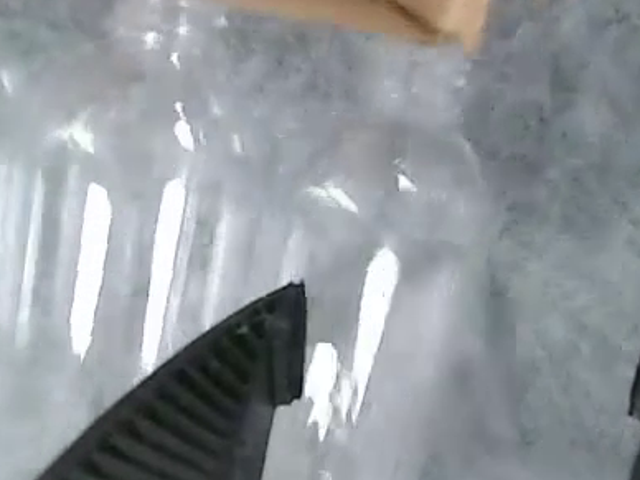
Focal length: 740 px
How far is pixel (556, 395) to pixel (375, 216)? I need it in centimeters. The distance is about 5.6 cm.
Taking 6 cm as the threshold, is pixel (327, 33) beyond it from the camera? yes
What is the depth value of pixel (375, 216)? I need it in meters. That's 0.148 m.
